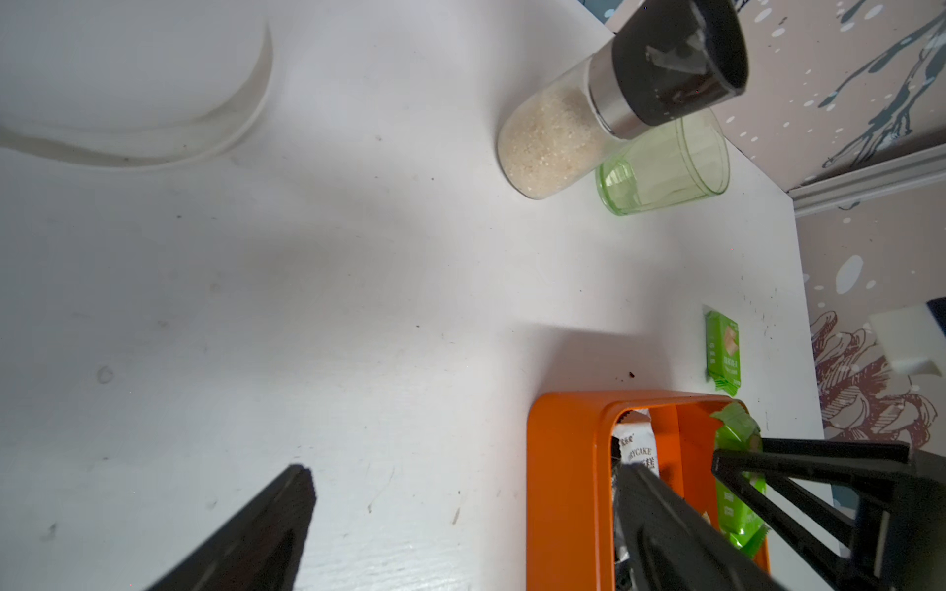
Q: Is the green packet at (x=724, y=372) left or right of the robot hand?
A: right
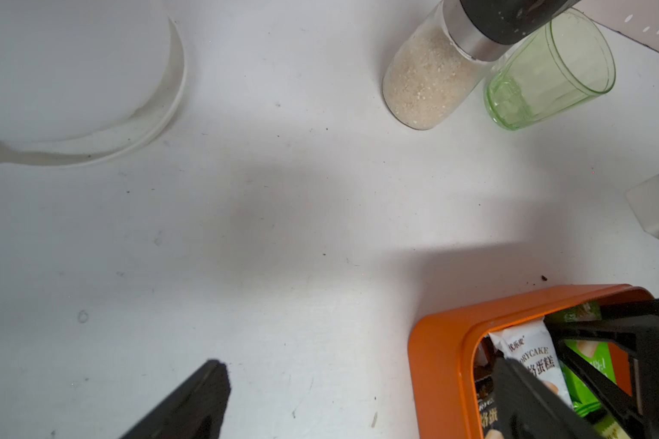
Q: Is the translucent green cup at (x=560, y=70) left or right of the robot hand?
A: right
